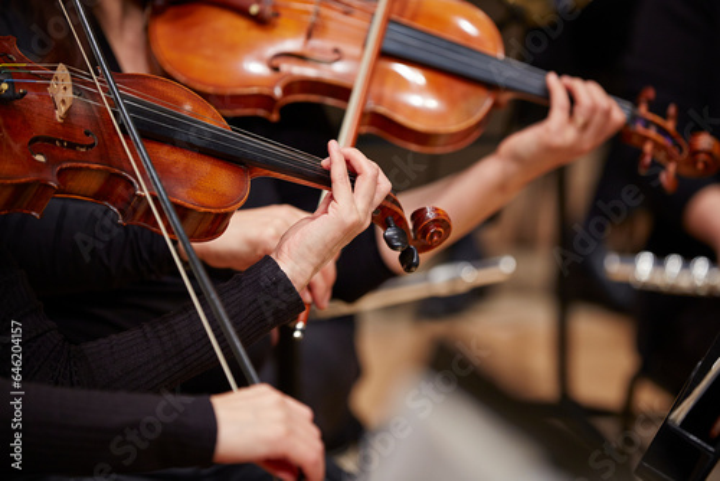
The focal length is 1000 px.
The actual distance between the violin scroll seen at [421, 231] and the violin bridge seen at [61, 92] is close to 281 mm.
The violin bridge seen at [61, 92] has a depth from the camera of 691 mm.
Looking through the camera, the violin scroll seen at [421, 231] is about 767 mm away.
